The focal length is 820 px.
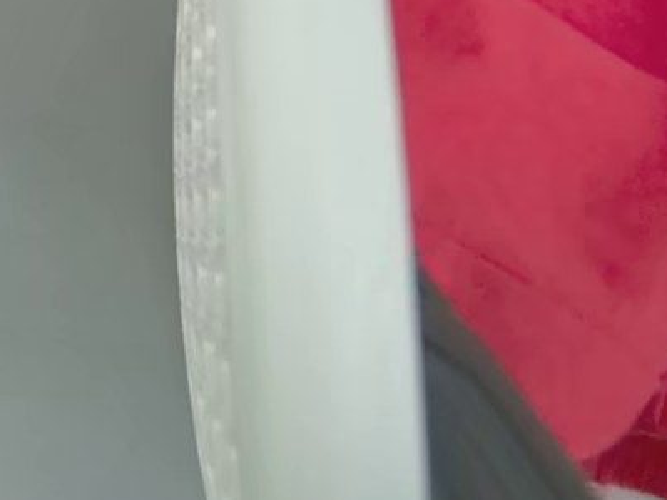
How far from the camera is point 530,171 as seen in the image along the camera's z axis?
138 mm

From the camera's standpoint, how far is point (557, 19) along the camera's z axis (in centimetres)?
14.4

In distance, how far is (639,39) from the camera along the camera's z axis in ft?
0.508

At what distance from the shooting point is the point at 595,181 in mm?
141

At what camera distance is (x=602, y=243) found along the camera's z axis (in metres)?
0.138

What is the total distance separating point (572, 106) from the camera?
14.2cm

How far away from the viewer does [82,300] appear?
0.208 metres

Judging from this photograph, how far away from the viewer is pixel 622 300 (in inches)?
5.35
